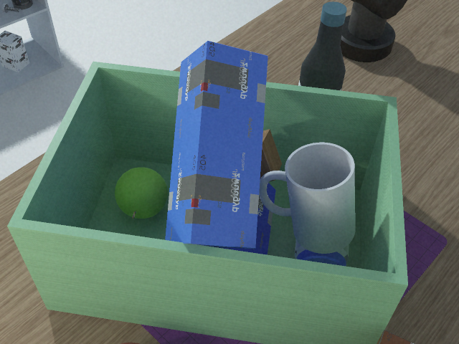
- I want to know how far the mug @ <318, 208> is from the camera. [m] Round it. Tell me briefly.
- Roughly 0.58m.
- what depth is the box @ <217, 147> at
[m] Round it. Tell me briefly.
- The box @ <217, 147> sits about 0.53m away.
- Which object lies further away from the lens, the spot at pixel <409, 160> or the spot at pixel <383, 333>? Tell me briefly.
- The spot at pixel <409, 160>, it's more distant.
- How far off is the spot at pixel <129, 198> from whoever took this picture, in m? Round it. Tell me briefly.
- 0.70m.
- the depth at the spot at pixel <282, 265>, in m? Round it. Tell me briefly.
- It's roughly 0.51m from the lens.
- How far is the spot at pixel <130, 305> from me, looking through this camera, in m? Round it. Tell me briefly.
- It's about 0.62m away.
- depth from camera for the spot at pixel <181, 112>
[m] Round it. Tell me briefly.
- Roughly 0.58m from the viewpoint.
